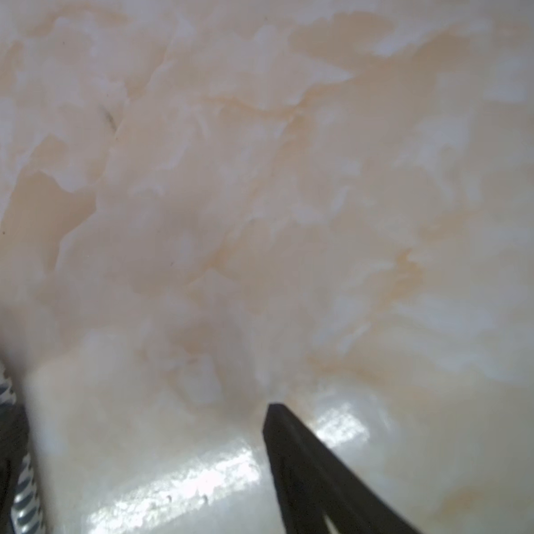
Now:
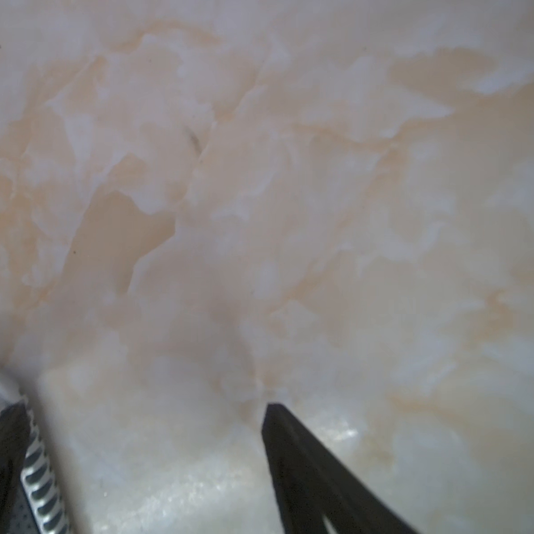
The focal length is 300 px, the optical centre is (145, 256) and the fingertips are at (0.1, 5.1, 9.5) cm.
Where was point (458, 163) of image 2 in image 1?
[362, 127]
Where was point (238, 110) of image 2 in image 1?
[148, 86]
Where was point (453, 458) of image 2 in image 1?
[372, 417]
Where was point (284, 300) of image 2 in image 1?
[202, 270]
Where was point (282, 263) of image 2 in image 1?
[198, 233]
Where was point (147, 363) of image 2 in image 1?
[77, 337]
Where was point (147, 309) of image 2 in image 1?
[74, 285]
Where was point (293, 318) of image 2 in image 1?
[212, 287]
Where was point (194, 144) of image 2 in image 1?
[110, 122]
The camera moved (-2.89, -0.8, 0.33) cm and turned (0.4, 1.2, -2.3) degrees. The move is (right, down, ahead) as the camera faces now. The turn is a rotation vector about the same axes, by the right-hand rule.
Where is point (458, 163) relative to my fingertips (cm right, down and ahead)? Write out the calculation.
Same point in image 1: (362, 127)
Lens distortion: small
Without the rotation = (362, 127) rotated by (-0.4, -1.2, 2.3) degrees = (357, 140)
Parallax in x = 357 - 458 = -101 px
Pixels from centre = 357 - 145 = 212 px
Depth = (focal length * move right - pixels from centre * move ahead) / parallax = (300 * (-2.89) - 212 * 0.33) / (-101) = (-867 - 69.96) / (-101) = -936.96 / (-101) = 9.3 cm
Right of the camera ~ 9.7 cm
Down from the camera ~ -2.7 cm
From the fingertips = (right, down, depth) - fingertips = (9.7, -2.7, 9.3) - (0.1, 5.1, 9.5) = (9.6, -7.8, -0.2) cm
Between the fingers? no
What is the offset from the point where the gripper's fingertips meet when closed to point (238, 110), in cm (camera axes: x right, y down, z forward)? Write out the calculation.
Same point in image 1: (148, 86)
Lens distortion: small
Without the rotation = (148, 86) rotated by (-0.4, -1.2, 2.3) degrees = (148, 89)
Parallax in x = 148 - 238 = -90 px
Pixels from centre = 148 - 145 = 3 px
Depth = (focal length * move right - pixels from centre * move ahead) / parallax = (300 * (-2.89) - 3 * 0.33) / (-90) = (-867 - 0.99) / (-90) = -867.99 / (-90) = 9.6 cm
Right of the camera ~ 3.0 cm
Down from the camera ~ -4.4 cm
From the fingertips = (right, down, depth) - fingertips = (3.0, -4.4, 9.6) - (0.1, 5.1, 9.5) = (2.9, -9.5, 0.1) cm
Between the fingers? no
